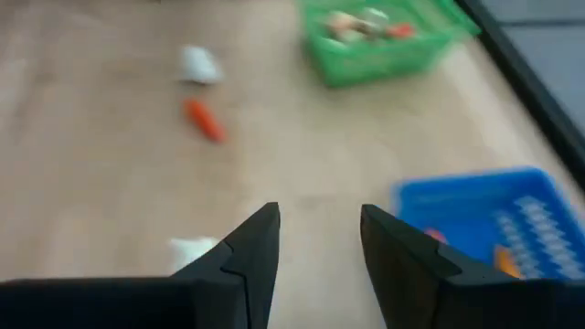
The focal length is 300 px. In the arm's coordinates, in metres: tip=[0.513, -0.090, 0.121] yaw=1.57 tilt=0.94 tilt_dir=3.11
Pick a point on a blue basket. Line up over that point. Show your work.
Blue basket: pixel (484, 219)
Where the gripper would land: (301, 286)
Error right in the picture ≈ 0.150 m
Error up in the picture ≈ 0.051 m
Picture right, in the arm's axes = (cos(yaw), sin(yaw)) = (cos(1.57), sin(1.57)) = (0.001, 1.000)
Picture up, in the arm's axes = (-sin(yaw), cos(yaw)) = (-1.000, 0.001)
Move = error right × picture right + error up × picture up = 0.150 × (0.001, 1.000) + 0.051 × (-1.000, 0.001) = (-0.051, 0.150) m
Goal = tip + move = (0.513, -0.090) + (-0.051, 0.150) = (0.462, 0.060) m
Distance to move = √((-0.051)² + 0.150²) = 0.158 m
Lined up before moving (within 0.02 m)? 0.158 ≥ 0.02, so no
